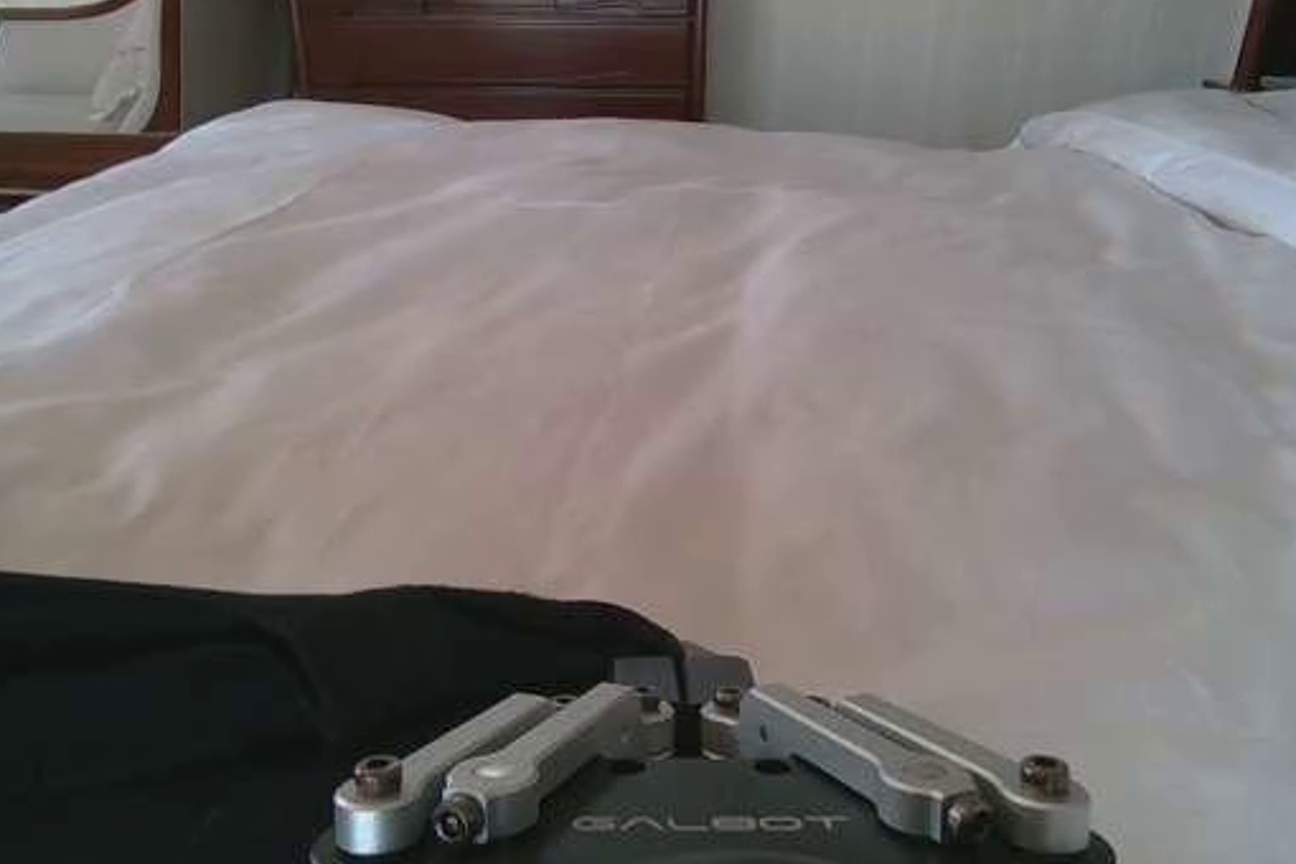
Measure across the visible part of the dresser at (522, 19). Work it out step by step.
Actual span: about 109.0 cm
Edges: (293, 19), (705, 19)
Span in pixels = 705 - 293 = 412 px
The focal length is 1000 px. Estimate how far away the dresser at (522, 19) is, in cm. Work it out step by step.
Depth = focal length * actual span / span in pixels = 1000 * 109.0 / 412 = 264.6 cm
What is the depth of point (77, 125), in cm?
264.9
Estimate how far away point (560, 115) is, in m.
2.680
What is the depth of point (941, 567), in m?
0.364
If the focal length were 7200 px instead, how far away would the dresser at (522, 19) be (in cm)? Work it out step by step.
Depth = focal length * actual span / span in pixels = 7200 * 109.0 / 412 = 1904.9 cm
